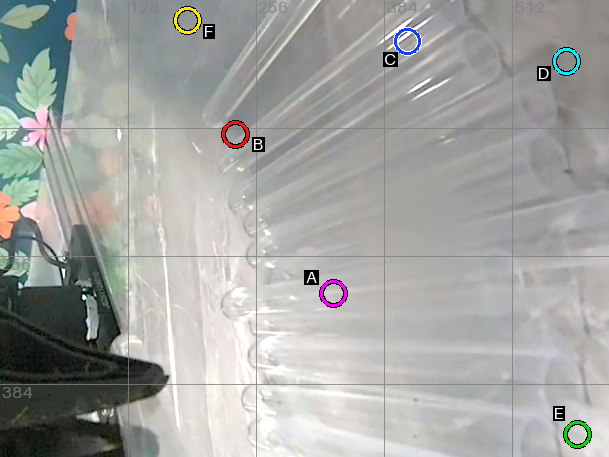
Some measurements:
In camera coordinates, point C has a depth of 0.214m.
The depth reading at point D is 0.170m.
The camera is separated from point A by 0.243m.
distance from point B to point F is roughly 0.096m
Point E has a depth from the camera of 0.168m.
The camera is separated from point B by 0.306m.
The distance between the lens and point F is 0.356m.
